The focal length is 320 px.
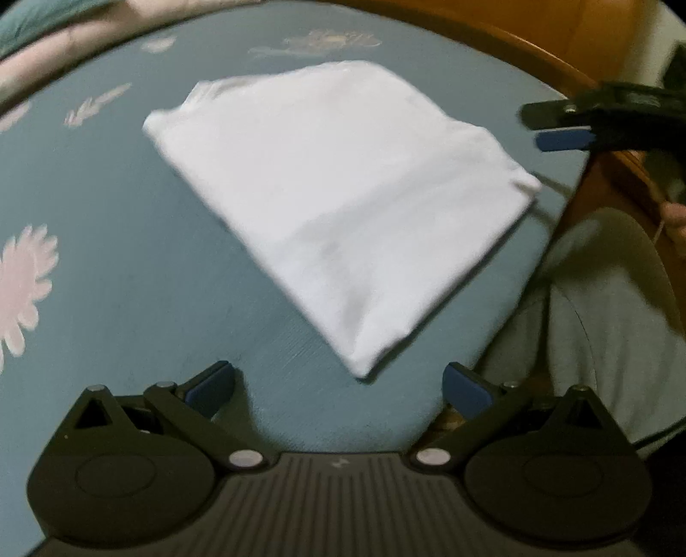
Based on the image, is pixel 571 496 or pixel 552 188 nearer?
pixel 571 496

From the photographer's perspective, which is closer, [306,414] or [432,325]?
[306,414]

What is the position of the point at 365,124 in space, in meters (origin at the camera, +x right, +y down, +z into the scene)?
(0.022, -0.139, 0.243)

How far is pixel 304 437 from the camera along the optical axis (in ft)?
0.445

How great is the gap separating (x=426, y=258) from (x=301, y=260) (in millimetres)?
72

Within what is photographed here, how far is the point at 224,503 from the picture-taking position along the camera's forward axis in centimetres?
4.7

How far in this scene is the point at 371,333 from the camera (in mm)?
158

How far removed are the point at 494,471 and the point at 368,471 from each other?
0.027m

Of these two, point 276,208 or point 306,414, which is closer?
point 306,414

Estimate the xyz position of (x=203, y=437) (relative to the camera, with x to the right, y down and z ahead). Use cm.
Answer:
(-3.4, 3.7, 6.9)

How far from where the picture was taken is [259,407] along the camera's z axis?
14.2cm

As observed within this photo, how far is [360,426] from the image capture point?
0.141 meters

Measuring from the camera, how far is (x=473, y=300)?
0.607 ft

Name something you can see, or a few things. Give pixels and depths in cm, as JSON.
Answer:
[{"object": "folded white garment", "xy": [343, 193], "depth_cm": 20.0}, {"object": "teal flowered bedsheet", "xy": [129, 266], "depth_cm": 17.6}]

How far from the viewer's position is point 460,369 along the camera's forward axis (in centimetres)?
12.8

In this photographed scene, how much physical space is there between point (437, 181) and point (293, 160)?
10.4 centimetres

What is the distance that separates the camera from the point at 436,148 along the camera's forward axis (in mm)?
232
